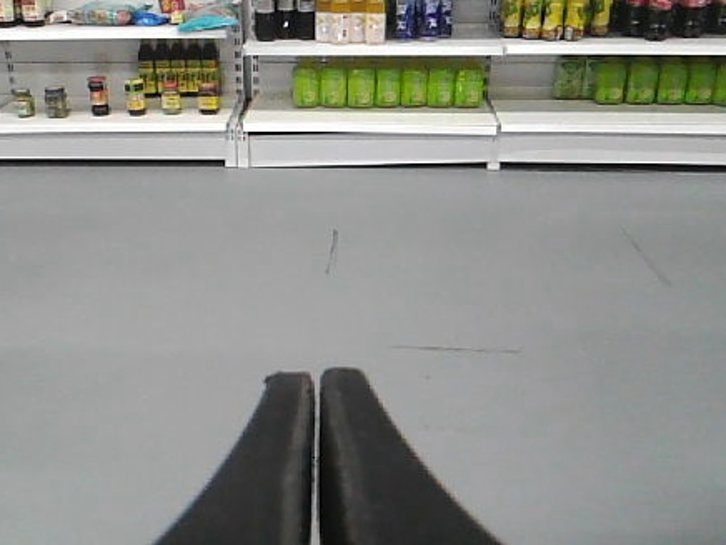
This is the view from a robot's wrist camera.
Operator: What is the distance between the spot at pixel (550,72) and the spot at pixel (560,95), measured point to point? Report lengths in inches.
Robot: About 3.9 inches apart.
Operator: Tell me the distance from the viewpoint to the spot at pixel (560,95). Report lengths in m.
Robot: Roughly 3.136 meters.
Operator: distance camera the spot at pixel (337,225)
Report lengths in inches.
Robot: I'd say 97.9 inches.
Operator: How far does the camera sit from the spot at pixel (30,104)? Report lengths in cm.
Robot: 292.4 centimeters from the camera.
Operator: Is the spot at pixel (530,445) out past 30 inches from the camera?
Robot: yes
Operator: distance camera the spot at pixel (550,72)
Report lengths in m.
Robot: Its depth is about 3.145 meters.
